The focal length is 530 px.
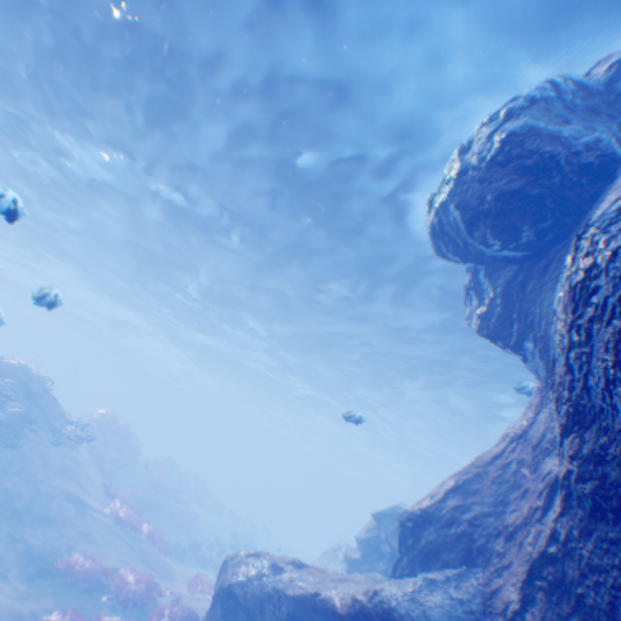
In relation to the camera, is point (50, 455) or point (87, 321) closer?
point (50, 455)

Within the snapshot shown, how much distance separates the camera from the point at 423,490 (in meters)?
72.4

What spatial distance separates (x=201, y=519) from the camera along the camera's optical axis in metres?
30.8

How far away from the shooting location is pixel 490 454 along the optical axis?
29.8 ft

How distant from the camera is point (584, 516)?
5131 mm

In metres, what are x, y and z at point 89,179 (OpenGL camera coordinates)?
(-9.30, 5.33, -22.08)

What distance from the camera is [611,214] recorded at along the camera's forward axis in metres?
5.10

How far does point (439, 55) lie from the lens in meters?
11.0

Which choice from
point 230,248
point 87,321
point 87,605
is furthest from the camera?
point 87,321

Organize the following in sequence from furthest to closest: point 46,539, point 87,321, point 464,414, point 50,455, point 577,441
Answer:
point 87,321
point 464,414
point 50,455
point 46,539
point 577,441

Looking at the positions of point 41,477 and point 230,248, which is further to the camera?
point 230,248

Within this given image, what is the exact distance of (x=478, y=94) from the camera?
451 inches

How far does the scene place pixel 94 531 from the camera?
1646cm

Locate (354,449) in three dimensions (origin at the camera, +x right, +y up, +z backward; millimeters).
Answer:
(5114, -17111, -63057)

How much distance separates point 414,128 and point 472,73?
6.41 feet

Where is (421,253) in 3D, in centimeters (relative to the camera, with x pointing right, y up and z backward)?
(335, 162, -1742)

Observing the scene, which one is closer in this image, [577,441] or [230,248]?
[577,441]

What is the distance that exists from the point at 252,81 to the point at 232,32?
1286 millimetres

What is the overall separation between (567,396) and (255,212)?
1505cm

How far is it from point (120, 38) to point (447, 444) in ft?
114

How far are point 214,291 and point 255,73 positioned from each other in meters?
17.0

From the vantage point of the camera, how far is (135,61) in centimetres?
1435

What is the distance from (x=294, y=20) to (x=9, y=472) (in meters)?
15.6
